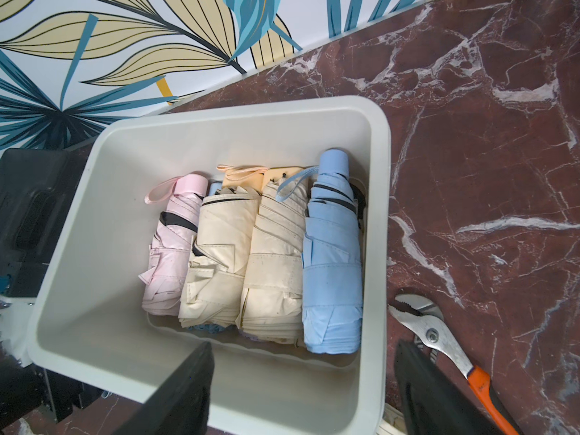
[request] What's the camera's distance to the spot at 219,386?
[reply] 7.0 inches
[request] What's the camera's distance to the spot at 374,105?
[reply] 6.8 inches
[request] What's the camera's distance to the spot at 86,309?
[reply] 10.1 inches
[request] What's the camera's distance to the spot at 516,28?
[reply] 11.8 inches
